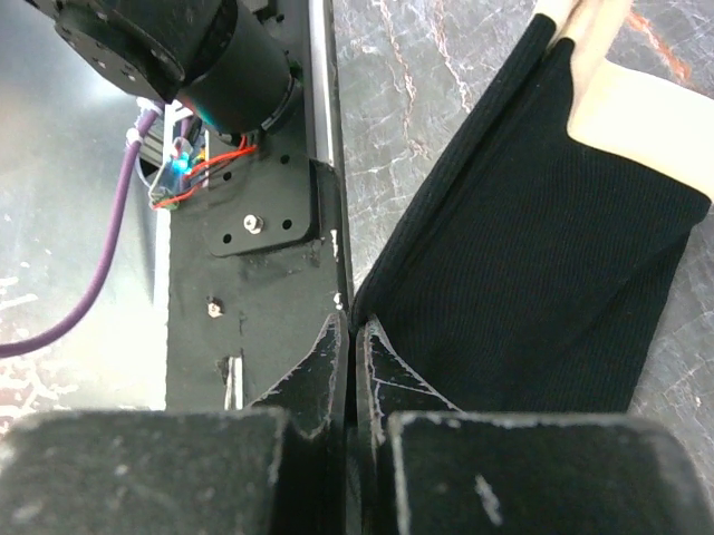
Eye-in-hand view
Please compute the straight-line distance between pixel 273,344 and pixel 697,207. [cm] 20.2
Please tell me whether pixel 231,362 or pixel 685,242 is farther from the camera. pixel 231,362
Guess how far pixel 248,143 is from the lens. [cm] 28.3
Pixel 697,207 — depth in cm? 18.3
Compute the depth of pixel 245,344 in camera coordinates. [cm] 26.6
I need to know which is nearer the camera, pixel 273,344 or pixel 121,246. pixel 273,344
